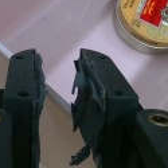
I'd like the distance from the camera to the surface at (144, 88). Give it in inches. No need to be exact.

10 in

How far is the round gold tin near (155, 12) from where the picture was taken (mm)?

270 mm

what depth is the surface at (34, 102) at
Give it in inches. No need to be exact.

3 in

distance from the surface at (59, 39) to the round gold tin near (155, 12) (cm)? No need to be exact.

9 cm

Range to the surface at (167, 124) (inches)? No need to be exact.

3 in

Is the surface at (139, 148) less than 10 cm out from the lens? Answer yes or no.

Yes

